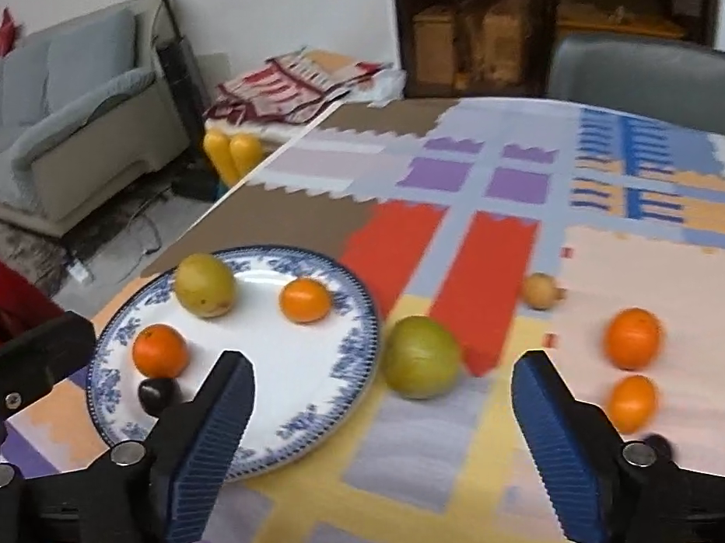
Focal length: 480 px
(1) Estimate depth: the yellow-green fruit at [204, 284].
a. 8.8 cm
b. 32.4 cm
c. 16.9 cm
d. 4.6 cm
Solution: b
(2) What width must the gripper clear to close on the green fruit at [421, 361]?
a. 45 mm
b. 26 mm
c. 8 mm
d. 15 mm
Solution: a
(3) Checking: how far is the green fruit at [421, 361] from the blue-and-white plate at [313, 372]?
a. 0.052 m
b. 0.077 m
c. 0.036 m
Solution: b
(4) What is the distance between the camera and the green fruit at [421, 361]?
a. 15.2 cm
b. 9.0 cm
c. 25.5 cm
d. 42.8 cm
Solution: c
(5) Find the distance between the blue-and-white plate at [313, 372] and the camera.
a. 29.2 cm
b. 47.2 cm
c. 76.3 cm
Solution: a
